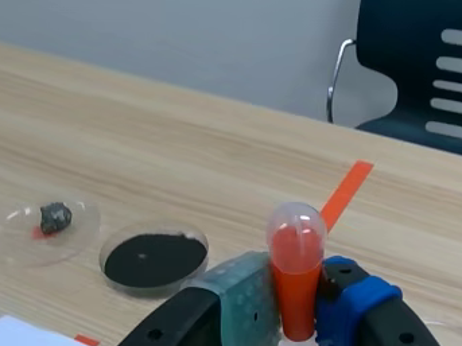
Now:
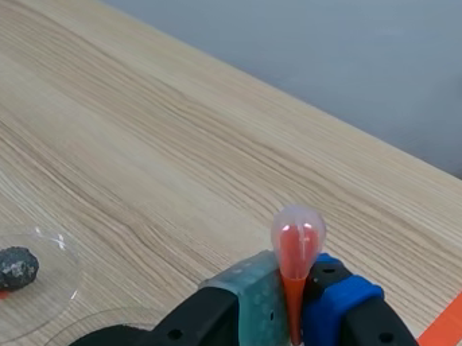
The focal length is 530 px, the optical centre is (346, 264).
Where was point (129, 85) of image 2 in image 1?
[69, 101]
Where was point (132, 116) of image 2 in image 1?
[83, 121]
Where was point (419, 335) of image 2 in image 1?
[323, 205]
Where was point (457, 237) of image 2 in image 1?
[332, 154]
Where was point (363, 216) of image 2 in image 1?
[270, 153]
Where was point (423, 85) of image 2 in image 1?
[281, 77]
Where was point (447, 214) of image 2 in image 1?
[323, 143]
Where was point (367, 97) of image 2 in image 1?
[236, 95]
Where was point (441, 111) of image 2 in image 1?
[299, 95]
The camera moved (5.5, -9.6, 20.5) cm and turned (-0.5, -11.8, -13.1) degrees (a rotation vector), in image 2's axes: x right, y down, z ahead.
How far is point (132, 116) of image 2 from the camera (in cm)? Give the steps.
Match in image 1: (83, 121)
Lens distortion: small
Without the rotation = (83, 121) rotated by (0.5, 11.8, 13.1) degrees = (243, 86)
Parallax in x = 243 - 132 = 111 px
Pixels from centre = 243 - 346 = -103 px
Depth = (focal length · move right - pixels from centre · move ahead) / parallax = (530 · 5.5 - (-103) · 20.5) / 111 = (2915 - (-2111.5)) / 111 = 5026.5 / 111 = 45.3 cm
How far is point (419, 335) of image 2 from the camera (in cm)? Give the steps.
Match in image 1: (323, 205)
Lens distortion: small
Without the rotation = (323, 205) rotated by (0.5, 11.8, 13.1) degrees = (447, 208)
Parallax in y = 208 - 335 = -127 px
Pixels from centre = 208 - 264 = -56 px
Depth = (focal length · move down - pixels from centre · move ahead) / parallax = (530 · (-9.6) - (-56) · 20.5) / (-127) = (-5088 - (-1148)) / (-127) = -3940 / (-127) = 31.0 cm
